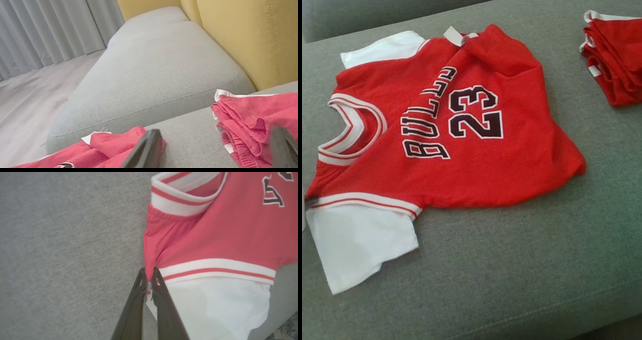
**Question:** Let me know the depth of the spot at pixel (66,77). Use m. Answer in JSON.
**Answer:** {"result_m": 3.084}

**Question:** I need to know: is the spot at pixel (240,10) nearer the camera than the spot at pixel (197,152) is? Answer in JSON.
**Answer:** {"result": false}

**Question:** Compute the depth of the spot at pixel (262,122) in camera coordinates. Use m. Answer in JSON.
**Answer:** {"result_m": 0.253}

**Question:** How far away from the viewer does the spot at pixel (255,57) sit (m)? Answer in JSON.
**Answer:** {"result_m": 0.645}

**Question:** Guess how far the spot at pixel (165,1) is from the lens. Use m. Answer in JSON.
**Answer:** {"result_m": 2.866}

